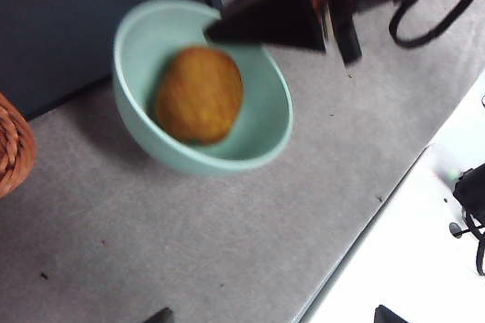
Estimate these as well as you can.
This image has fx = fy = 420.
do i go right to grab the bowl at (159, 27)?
No
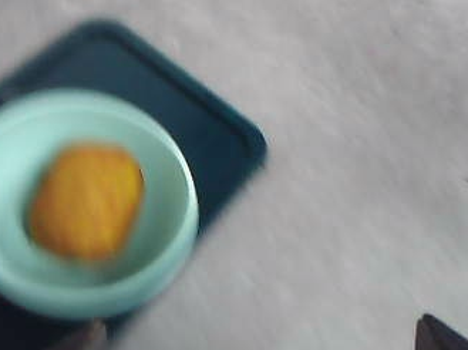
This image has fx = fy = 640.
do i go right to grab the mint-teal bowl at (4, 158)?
No
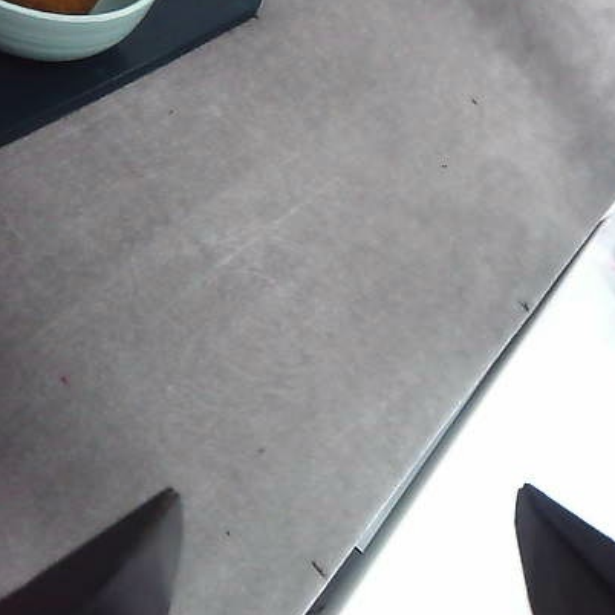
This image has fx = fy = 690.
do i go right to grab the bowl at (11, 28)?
No
